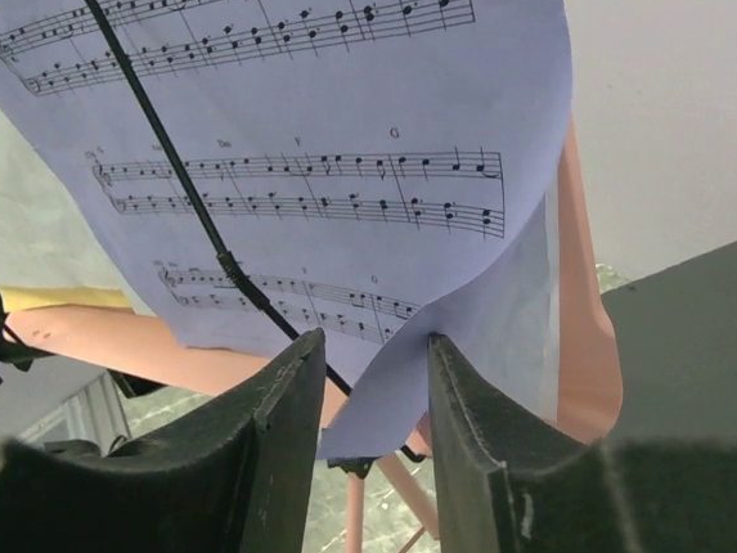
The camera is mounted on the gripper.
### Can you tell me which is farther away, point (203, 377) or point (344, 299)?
Point (203, 377)

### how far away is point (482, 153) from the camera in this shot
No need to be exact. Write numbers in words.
One hundred twenty-three millimetres

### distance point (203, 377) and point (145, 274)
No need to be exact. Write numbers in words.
Fifty-six millimetres

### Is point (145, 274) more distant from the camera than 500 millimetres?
No

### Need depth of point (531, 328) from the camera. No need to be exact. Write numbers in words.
One hundred forty-five millimetres

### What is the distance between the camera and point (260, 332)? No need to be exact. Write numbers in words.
Two hundred thirty-nine millimetres

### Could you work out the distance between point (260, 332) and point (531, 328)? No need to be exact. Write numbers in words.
One hundred thirty millimetres

